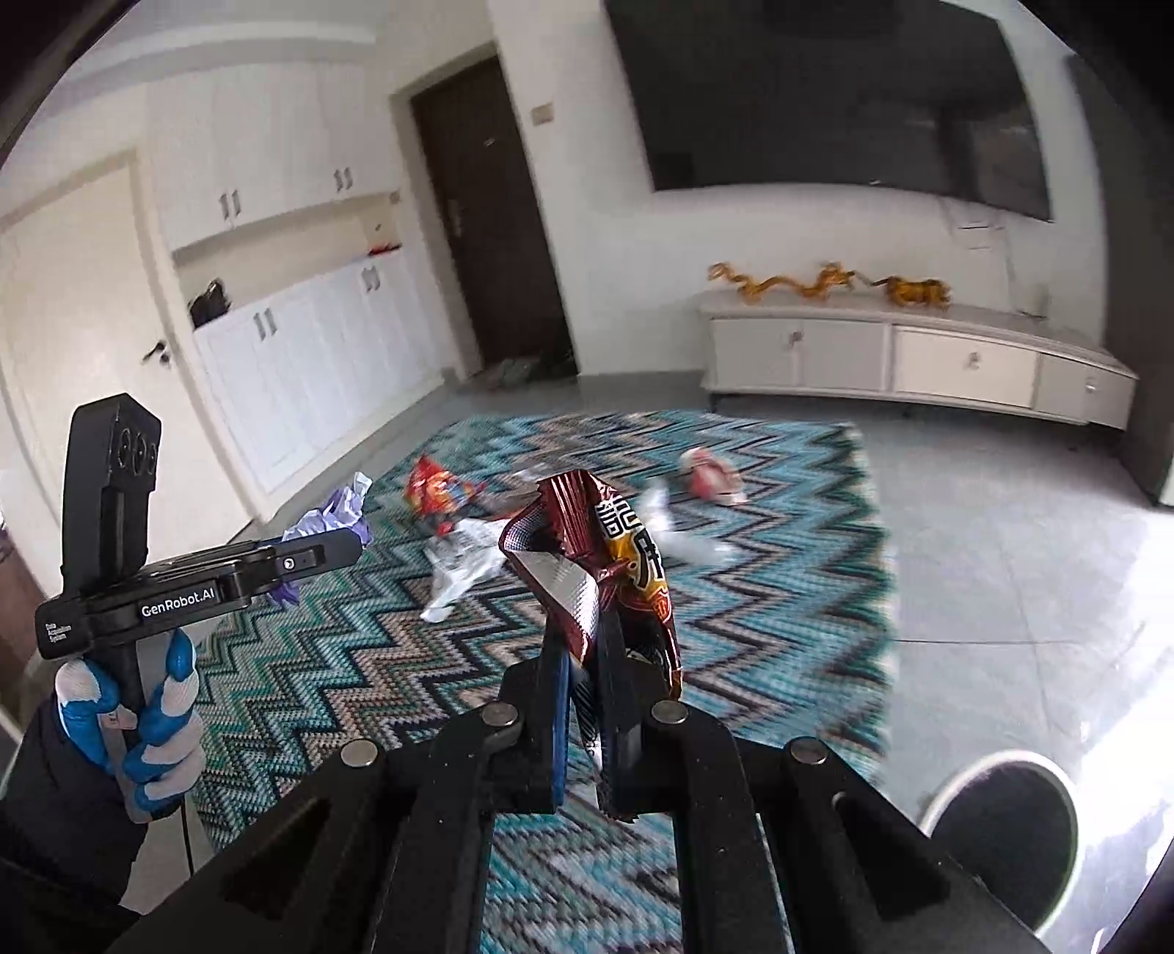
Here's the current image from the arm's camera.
how wide would u say the pink-white wrapper is
Measure in cm.

It's about 4.3 centimetres across.

How far is the pink-white wrapper from where the picture was taken, in cm?

Roughly 35.9 centimetres from the viewpoint.

What's the straight distance from the dark door at (491, 221) over to the dark red snack bag at (595, 558), in cm?

Looks like 272.1 centimetres.

